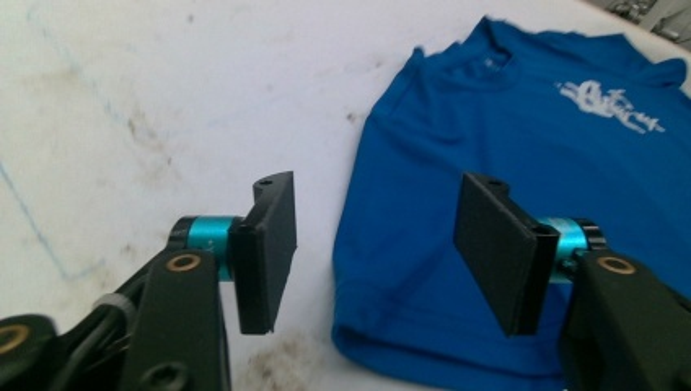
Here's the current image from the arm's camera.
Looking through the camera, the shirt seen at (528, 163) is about 24 cm away.
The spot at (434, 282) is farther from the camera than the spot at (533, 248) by 10 cm.
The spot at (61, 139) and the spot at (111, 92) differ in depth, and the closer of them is the spot at (61, 139).
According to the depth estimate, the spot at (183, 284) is 6 cm from the camera.
